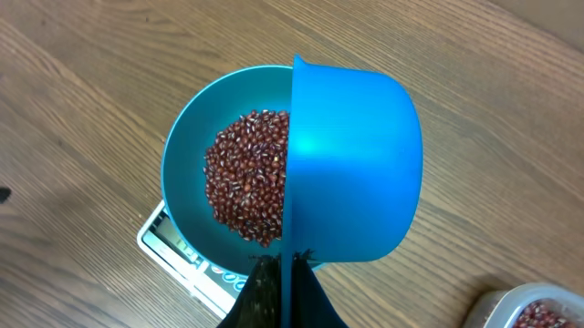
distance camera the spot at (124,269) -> 31.2 centimeters or so.
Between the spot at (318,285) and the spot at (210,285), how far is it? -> approx 25.3 centimeters
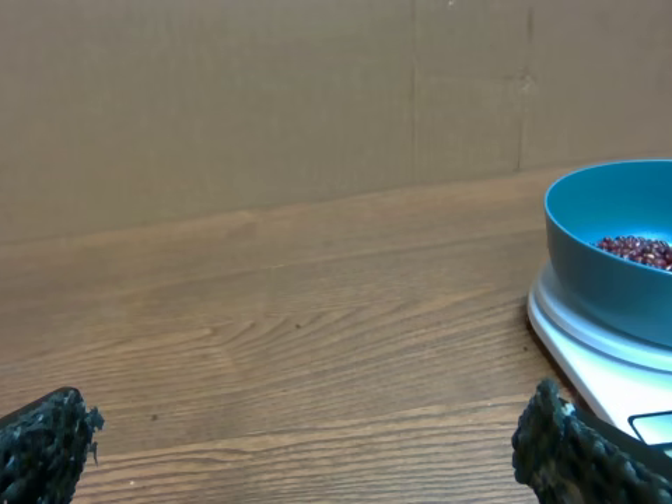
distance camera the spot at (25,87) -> 51.3 centimeters or so.
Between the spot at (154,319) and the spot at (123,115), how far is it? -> approx 27.9 centimeters
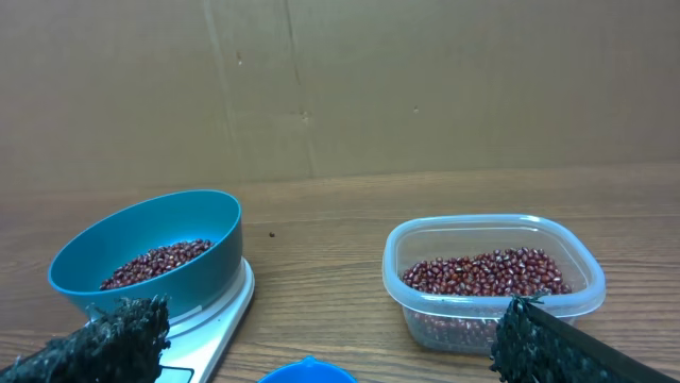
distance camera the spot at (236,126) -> 63.8 centimeters or so.
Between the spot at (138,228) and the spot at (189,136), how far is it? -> approx 31.8 centimeters
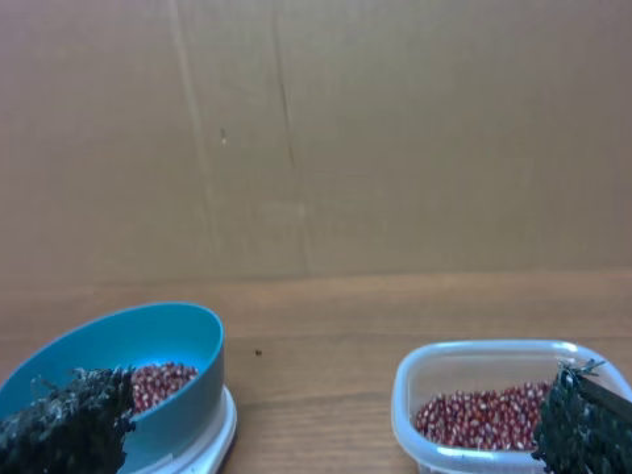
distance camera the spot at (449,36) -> 51.8 centimeters or so.
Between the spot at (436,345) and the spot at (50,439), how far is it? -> approx 31.4 centimeters
